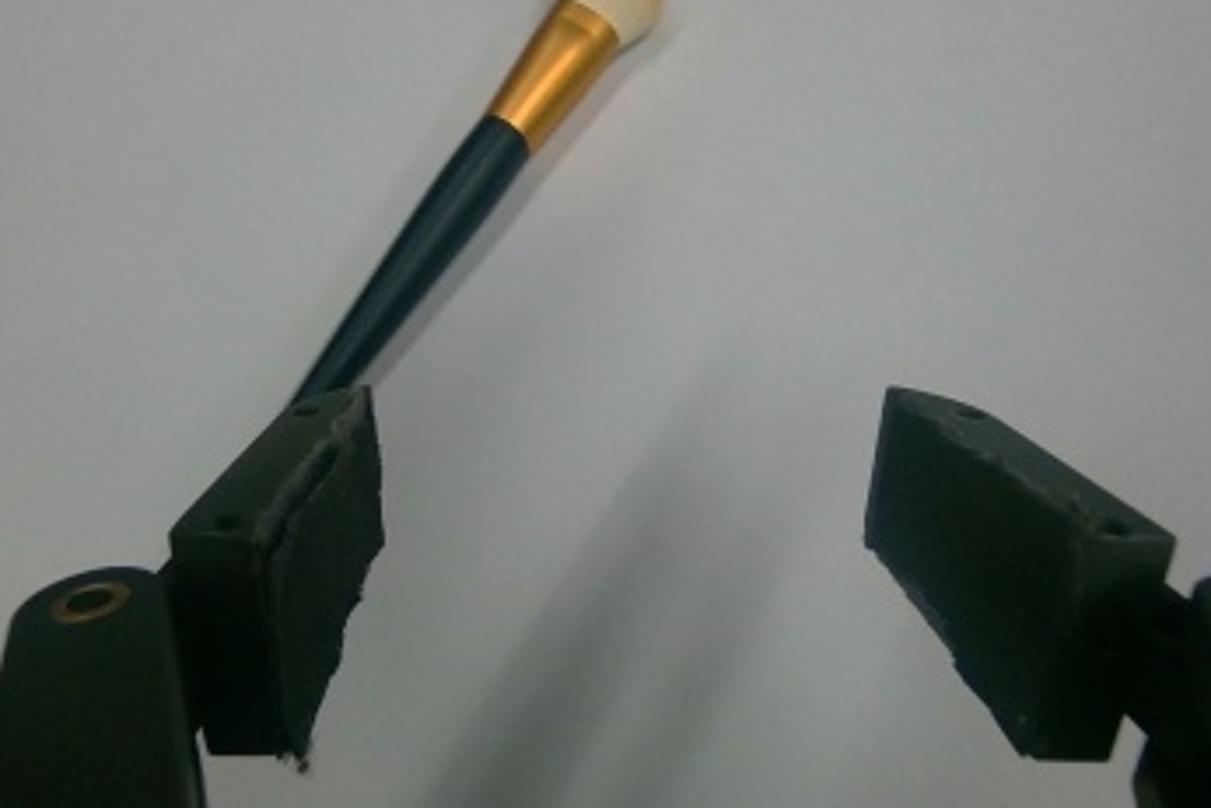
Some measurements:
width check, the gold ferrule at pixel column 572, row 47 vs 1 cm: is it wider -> yes
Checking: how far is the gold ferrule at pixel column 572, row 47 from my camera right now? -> Approximately 8.4 in.
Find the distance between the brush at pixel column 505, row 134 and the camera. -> 8.0 in.
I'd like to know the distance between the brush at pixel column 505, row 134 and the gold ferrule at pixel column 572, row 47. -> Looks like 1.4 in.
